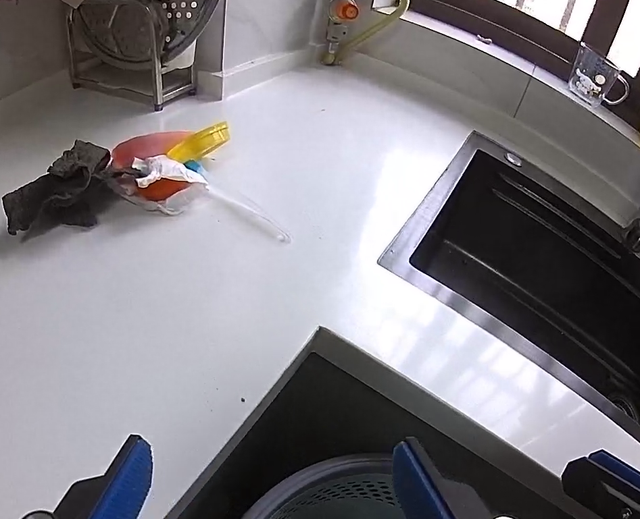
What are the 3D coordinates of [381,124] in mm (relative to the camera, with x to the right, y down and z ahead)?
(95, -206, 602)

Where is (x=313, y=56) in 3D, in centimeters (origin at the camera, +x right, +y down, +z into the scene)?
(-0.2, -40.1, 74.4)

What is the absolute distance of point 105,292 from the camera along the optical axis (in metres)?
0.302

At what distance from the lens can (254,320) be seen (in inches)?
12.23

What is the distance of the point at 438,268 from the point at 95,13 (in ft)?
2.269

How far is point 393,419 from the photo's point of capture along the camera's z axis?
369mm

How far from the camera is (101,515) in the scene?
0.067 m

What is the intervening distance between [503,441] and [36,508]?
0.337 metres

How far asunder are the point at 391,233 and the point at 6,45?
609mm

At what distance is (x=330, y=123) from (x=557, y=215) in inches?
15.49

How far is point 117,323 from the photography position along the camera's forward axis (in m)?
0.284

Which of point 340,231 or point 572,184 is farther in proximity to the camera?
point 572,184

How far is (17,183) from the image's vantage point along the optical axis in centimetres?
38.3

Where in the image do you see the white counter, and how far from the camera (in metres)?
(37, 322), 0.268 metres

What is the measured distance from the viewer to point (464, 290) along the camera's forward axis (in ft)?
2.212

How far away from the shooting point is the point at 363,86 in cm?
71.4

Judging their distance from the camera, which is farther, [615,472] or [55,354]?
[55,354]
